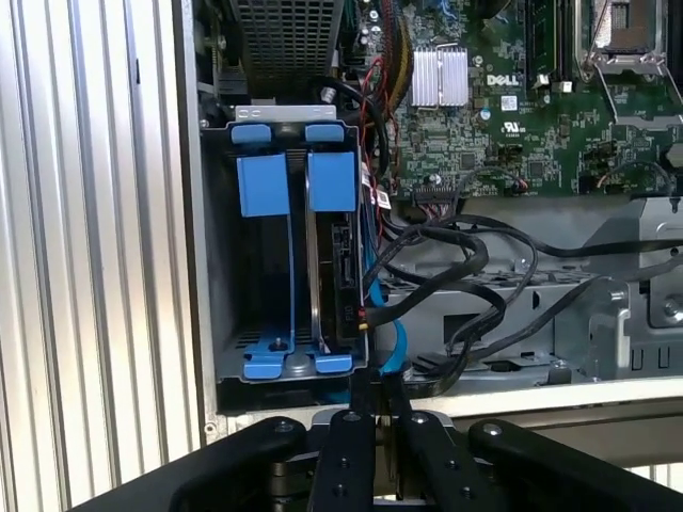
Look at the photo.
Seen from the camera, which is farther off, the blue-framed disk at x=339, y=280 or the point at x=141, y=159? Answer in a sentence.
Comparing the blue-framed disk at x=339, y=280 with the point at x=141, y=159, the object at greater depth is the point at x=141, y=159.
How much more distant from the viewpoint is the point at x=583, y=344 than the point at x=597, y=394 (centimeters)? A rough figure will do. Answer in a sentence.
The distance from the camera to the point at x=583, y=344 minus the distance to the point at x=597, y=394 comes out to 4cm.
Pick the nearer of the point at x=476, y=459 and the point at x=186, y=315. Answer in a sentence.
In this photo, of the point at x=476, y=459 and the point at x=186, y=315, the one closer to the camera is the point at x=476, y=459.
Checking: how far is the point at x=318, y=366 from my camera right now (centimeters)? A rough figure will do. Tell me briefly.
From the lens, the point at x=318, y=366 is about 19cm away.
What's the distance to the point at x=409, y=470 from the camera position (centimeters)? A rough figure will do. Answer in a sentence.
The z-distance from the camera to the point at x=409, y=470 is 10cm.
